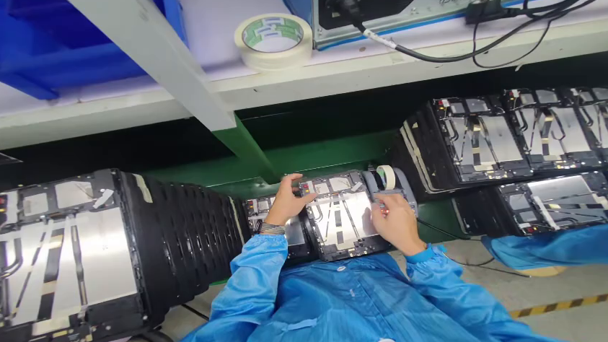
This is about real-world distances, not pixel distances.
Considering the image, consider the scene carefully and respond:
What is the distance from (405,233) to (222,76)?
42.7 centimetres

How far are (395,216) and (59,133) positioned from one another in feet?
1.788

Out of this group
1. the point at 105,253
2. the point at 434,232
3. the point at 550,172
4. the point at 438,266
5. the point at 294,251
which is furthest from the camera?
the point at 434,232

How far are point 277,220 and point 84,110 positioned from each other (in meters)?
0.350

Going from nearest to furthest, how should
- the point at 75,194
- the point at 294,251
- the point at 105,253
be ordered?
1. the point at 105,253
2. the point at 75,194
3. the point at 294,251

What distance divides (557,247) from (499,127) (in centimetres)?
73.2

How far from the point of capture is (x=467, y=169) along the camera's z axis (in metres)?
0.428

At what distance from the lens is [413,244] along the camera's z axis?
0.367 m

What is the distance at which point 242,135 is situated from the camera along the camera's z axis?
40.0cm

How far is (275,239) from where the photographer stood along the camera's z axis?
16.18 inches

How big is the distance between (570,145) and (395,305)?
1.841ft

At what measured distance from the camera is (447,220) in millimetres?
669

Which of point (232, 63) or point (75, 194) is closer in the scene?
point (75, 194)

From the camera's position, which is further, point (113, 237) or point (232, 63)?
point (232, 63)

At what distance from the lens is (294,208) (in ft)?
1.489

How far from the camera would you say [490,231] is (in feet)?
1.778

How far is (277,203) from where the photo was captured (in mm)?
461

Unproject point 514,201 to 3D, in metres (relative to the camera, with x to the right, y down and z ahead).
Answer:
(0.473, 0.089, 0.479)

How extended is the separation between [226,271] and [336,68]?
48.0 centimetres

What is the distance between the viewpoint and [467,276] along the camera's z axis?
1.222 meters

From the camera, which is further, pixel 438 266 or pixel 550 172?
pixel 550 172

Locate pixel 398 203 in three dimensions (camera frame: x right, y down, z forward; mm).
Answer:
(180, 83, 415)

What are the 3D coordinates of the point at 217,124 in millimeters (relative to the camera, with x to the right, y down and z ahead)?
(-123, -84, 342)
